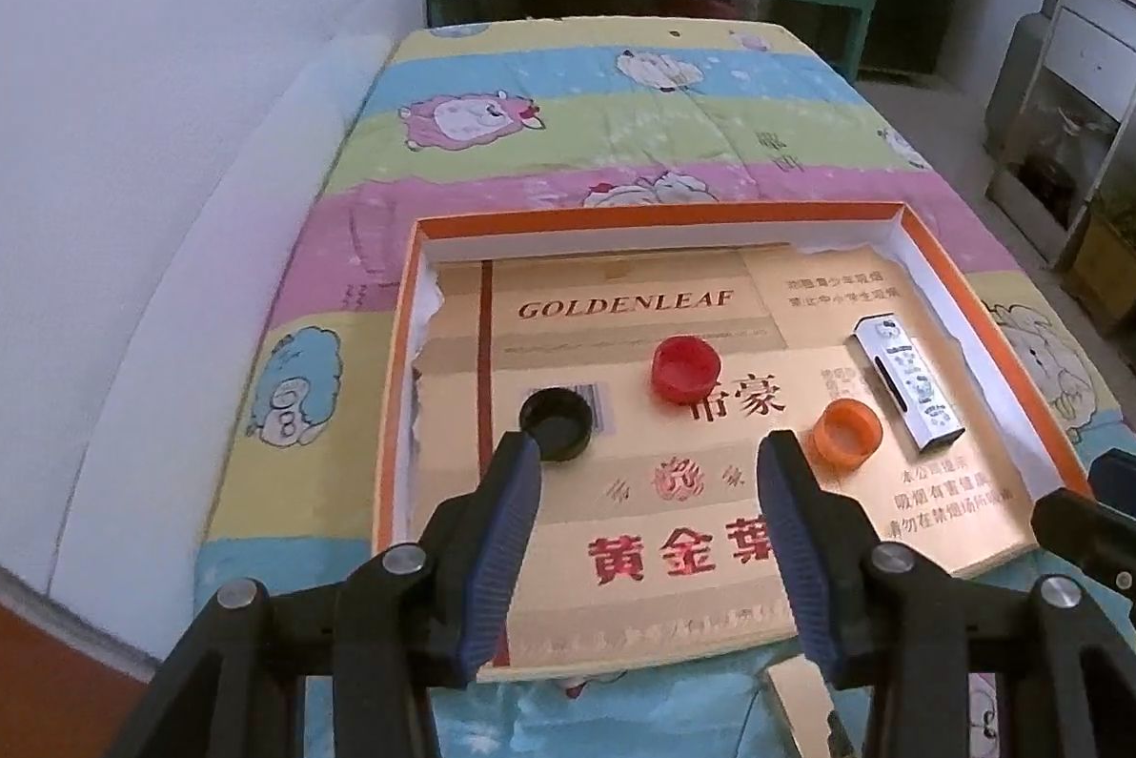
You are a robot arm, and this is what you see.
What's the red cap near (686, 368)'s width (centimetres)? Approx. 3.2 centimetres
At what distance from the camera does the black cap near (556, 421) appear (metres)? Approx. 0.236 metres
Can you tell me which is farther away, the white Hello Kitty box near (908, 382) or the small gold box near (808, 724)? The white Hello Kitty box
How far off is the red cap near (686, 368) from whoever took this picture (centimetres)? Approx. 26.5 centimetres
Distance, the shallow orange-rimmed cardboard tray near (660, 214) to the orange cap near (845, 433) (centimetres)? Approx. 15.5 centimetres
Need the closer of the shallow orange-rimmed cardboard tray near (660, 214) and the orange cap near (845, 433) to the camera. The orange cap
